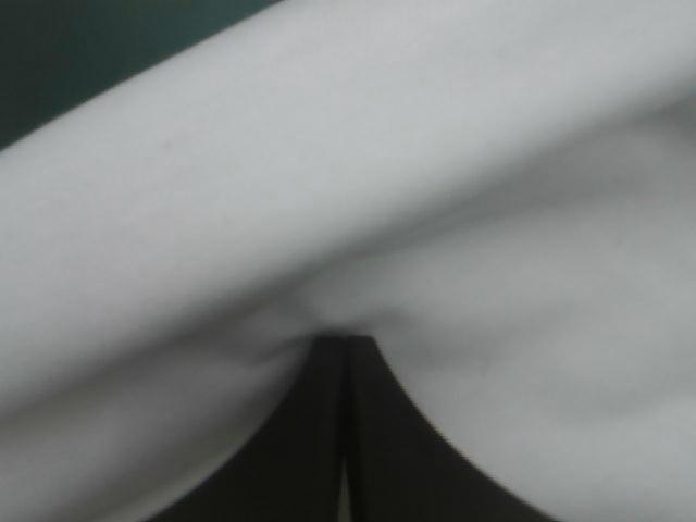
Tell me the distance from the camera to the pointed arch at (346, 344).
11.2 cm.
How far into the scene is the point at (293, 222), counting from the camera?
10.3 cm.
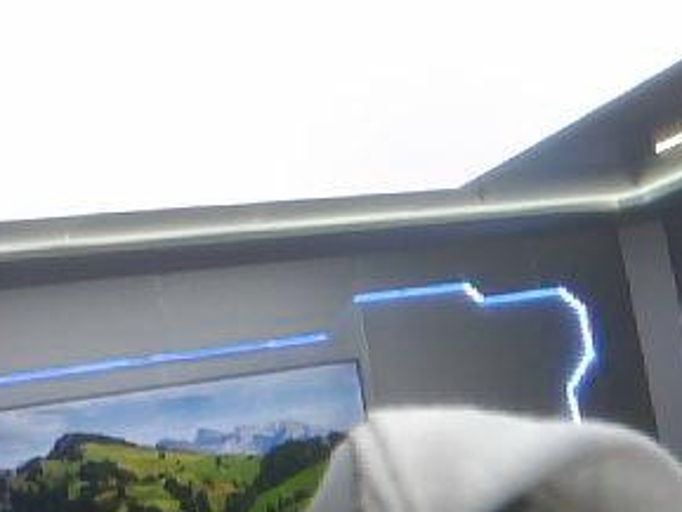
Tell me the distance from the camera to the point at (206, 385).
516.1 cm.
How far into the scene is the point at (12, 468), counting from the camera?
483.2 cm.
